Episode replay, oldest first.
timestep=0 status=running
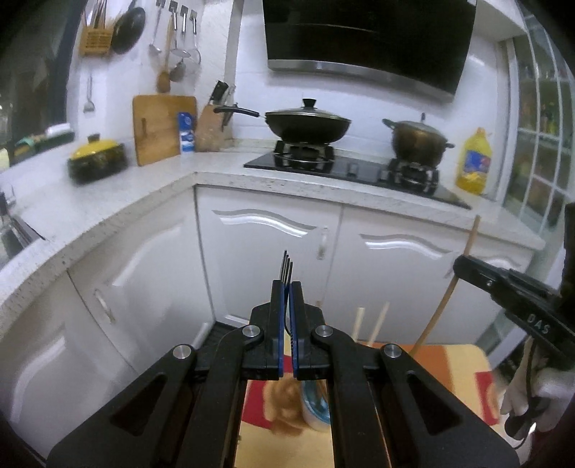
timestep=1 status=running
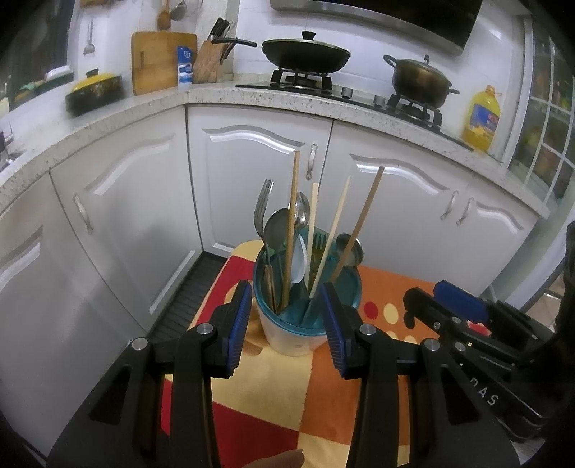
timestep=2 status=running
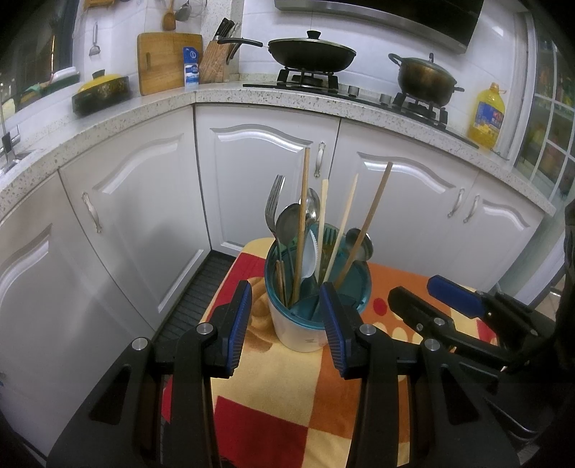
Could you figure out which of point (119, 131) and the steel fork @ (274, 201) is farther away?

Point (119, 131)

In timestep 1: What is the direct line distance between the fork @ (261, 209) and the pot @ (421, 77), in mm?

~751 mm

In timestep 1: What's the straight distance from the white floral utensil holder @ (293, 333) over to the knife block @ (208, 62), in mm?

~1052 mm

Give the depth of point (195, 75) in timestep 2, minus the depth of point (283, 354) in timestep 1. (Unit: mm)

450 mm

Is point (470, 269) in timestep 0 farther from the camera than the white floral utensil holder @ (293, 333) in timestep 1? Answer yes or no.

No

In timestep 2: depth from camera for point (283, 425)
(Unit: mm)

~200 mm

